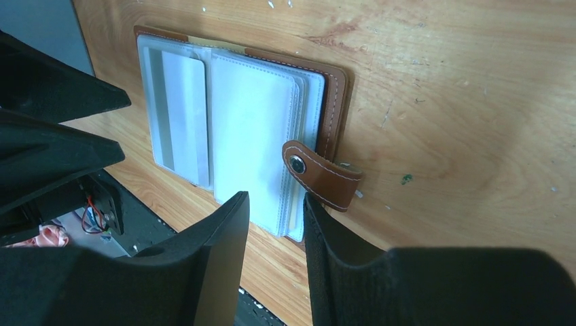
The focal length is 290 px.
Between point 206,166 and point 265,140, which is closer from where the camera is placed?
point 265,140

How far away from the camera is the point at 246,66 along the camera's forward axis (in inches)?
5.52

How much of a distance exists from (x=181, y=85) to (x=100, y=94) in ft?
0.264

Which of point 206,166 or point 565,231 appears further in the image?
point 206,166

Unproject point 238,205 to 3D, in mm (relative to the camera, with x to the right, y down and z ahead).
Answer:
(-19, 18, 121)

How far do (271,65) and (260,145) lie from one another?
0.134 ft

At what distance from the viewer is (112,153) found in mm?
170

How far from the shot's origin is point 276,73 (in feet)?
0.431

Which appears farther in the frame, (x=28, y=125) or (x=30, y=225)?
(x=30, y=225)

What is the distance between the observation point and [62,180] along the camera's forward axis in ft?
0.538

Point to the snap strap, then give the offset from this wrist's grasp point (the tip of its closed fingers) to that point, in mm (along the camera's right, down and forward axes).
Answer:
(322, 175), offset (22, -13, -21)

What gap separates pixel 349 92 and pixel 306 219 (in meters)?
0.056

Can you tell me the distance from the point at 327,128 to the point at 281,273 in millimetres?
117

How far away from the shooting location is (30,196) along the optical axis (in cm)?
15.8

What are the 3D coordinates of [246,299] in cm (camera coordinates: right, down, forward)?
(-3.3, 11.7, 24.6)

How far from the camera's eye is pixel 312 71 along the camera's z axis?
126 mm

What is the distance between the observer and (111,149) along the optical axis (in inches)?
6.62

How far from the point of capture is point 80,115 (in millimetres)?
216
